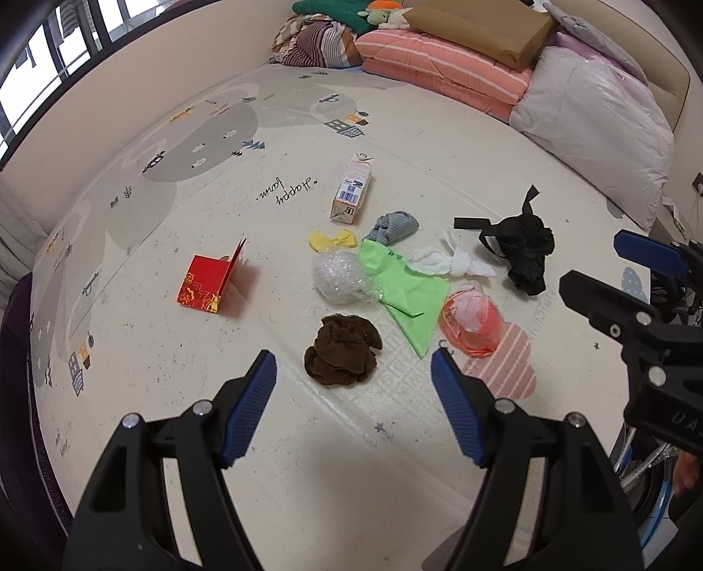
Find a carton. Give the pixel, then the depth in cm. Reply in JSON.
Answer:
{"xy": [351, 187], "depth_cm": 38.2}

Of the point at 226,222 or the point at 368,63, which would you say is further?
the point at 368,63

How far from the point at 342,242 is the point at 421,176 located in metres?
0.207

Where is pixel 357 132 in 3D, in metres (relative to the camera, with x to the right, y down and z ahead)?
(0.009, -0.338, 0.529)

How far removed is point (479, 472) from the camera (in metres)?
0.241

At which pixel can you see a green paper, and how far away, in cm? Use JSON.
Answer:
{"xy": [406, 291], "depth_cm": 35.7}

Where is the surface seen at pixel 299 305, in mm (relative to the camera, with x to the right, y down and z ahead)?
(-72, 28, 356)

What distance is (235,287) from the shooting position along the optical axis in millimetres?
374

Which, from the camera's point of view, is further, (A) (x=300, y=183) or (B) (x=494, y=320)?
(A) (x=300, y=183)

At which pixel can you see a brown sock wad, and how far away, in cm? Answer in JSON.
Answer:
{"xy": [343, 351], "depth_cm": 26.4}

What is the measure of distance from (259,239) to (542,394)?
0.482 meters

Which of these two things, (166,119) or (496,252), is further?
(166,119)

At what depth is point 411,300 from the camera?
1.147 feet

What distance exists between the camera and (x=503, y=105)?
530 millimetres

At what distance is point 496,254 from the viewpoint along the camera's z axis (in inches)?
14.20

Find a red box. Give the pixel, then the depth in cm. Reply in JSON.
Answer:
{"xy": [208, 281], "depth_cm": 36.8}

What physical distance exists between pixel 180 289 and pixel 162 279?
67 mm

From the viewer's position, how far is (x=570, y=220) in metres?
0.405

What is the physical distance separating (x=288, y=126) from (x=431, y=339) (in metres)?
0.579

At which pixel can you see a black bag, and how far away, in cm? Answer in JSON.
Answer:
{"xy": [522, 250], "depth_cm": 32.3}

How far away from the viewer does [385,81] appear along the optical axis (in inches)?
27.32

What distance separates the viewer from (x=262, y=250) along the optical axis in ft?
1.316

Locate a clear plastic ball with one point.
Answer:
(337, 277)
